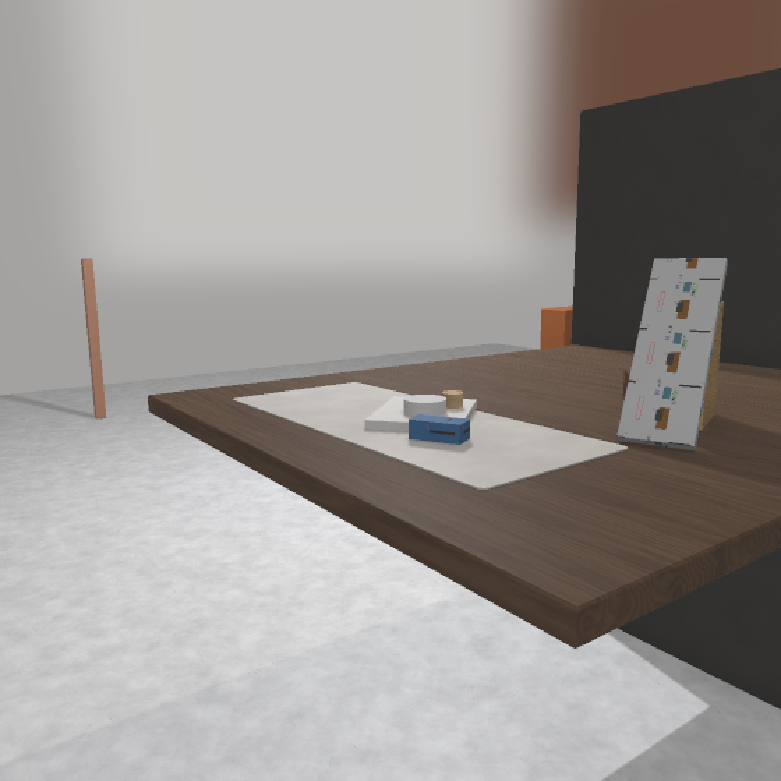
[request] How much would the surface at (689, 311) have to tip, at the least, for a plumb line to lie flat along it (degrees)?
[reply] 34
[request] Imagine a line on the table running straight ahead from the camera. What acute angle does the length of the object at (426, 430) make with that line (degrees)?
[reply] 63
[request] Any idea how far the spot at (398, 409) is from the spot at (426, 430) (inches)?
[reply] 5
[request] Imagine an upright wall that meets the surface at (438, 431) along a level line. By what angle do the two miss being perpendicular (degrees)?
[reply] 90
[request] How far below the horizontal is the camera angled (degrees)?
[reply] 11
